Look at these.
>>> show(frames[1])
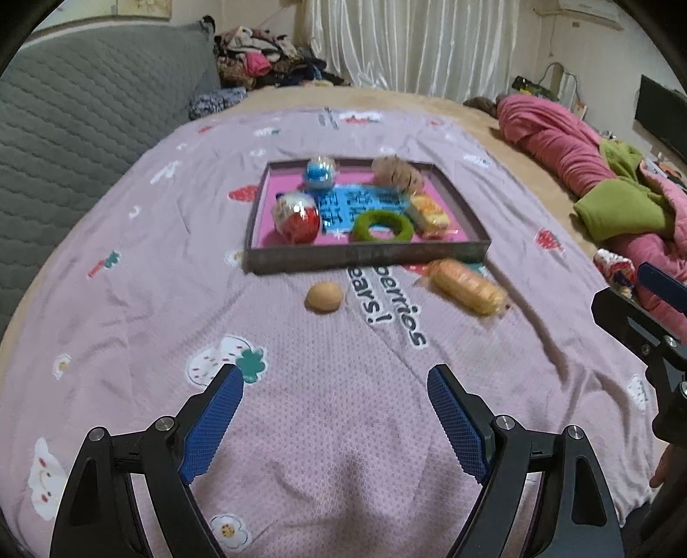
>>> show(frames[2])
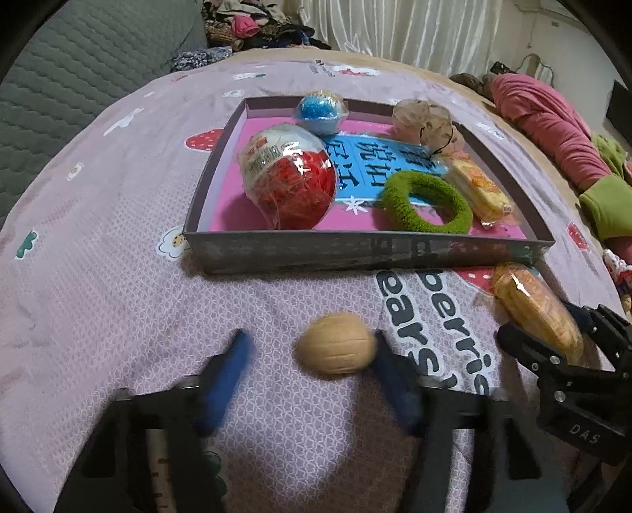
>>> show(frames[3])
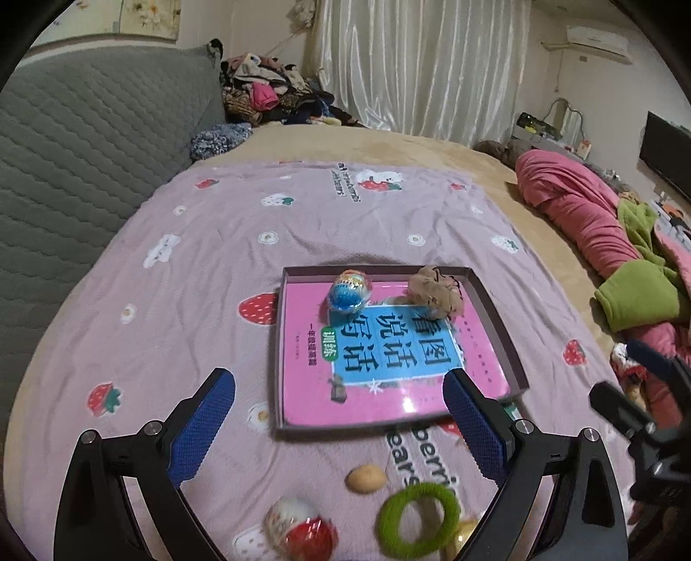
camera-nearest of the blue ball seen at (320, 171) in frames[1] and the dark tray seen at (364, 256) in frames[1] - The dark tray
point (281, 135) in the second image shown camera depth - 12.0 centimetres
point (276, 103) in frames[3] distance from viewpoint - 122.5 centimetres
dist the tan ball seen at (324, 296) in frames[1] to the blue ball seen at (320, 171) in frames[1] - 21.7 centimetres
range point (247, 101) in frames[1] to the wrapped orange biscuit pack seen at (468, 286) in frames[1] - 131.7 centimetres
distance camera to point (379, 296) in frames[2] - 14.1 centimetres
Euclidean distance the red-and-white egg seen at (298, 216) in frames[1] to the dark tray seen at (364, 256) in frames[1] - 8.7 centimetres
